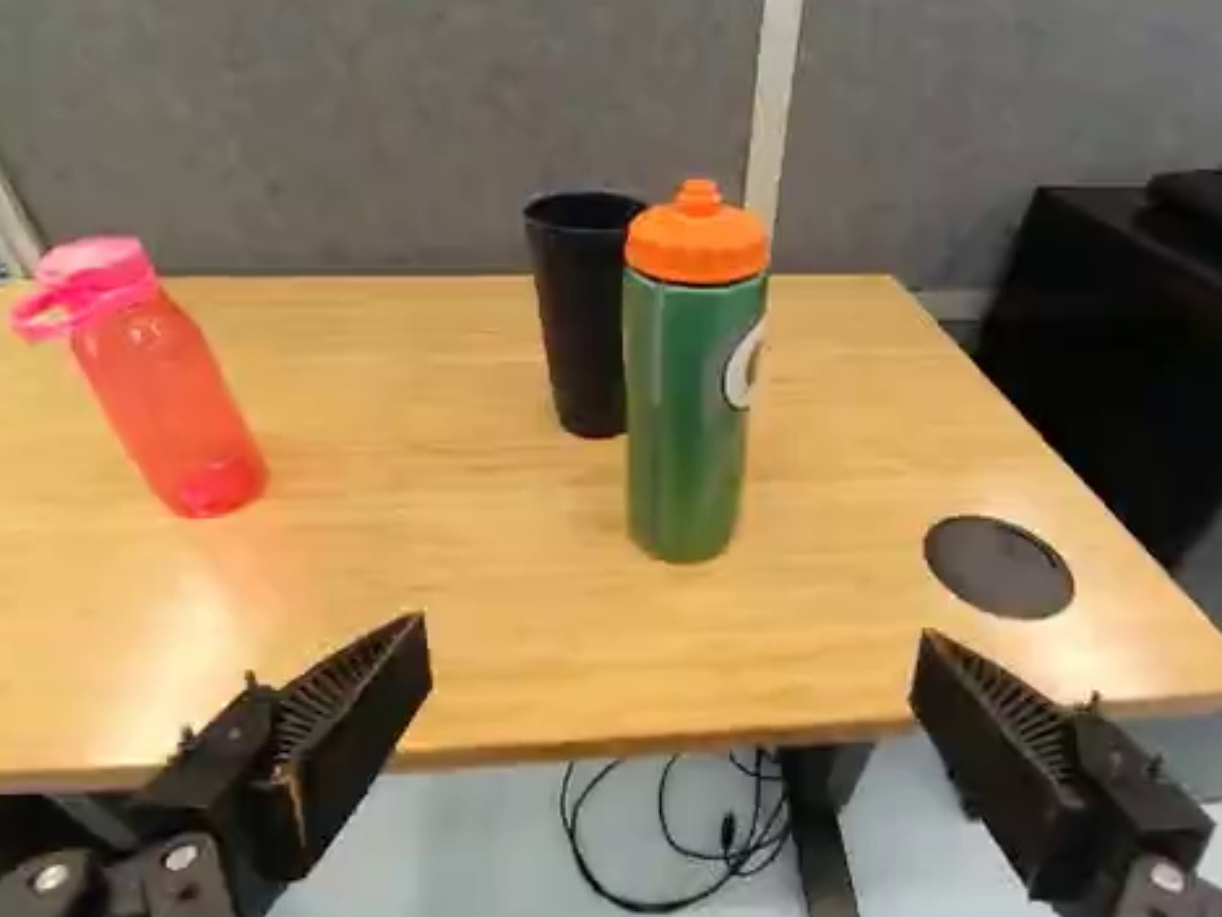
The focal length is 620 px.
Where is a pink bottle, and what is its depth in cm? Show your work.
Pixel: (173, 399)
Opposite edges: (104, 415), (201, 332)
Size in the image = √((201 - 104)² + (415 - 332)²) = 128 px
Physical size ≈ 7.1 cm
Distance from the camera = focal length · physical size / size in the image = 620 · 7.1 / 128 = 34.4 cm
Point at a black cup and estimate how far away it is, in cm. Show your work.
Pixel: (579, 316)
Opposite edges: (564, 428), (586, 192)
Size in the image = √((586 - 564)² + (428 - 192)²) = 237 px
Physical size ≈ 17.1 cm
Distance from the camera = focal length · physical size / size in the image = 620 · 17.1 / 237 = 44.7 cm
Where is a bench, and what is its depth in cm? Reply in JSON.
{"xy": [465, 642], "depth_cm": 34.5}
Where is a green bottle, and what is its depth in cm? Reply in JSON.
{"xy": [689, 425], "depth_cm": 32.8}
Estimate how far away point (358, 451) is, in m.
0.472
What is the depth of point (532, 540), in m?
0.408
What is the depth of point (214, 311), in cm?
64.7
